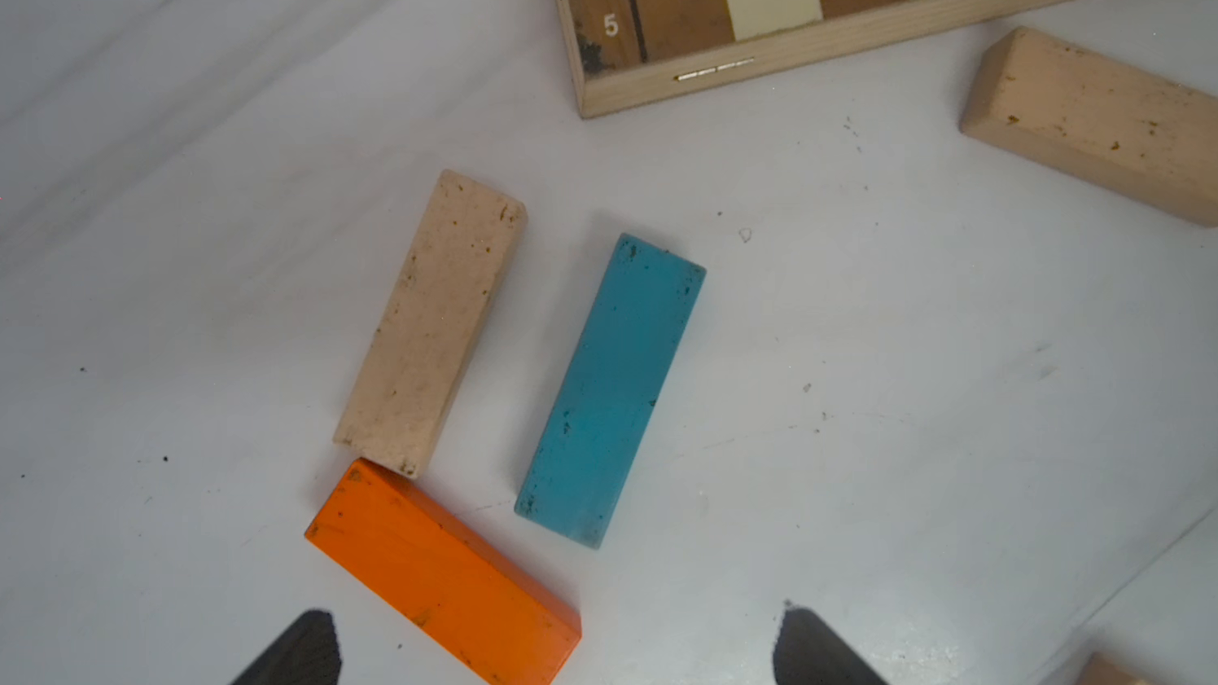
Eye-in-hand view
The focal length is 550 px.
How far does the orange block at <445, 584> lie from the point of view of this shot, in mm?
172 mm
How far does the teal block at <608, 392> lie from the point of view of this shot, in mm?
172 mm
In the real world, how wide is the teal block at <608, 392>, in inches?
1.2 in
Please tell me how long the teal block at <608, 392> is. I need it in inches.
3.5 in
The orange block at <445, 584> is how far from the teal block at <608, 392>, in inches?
3.0 in
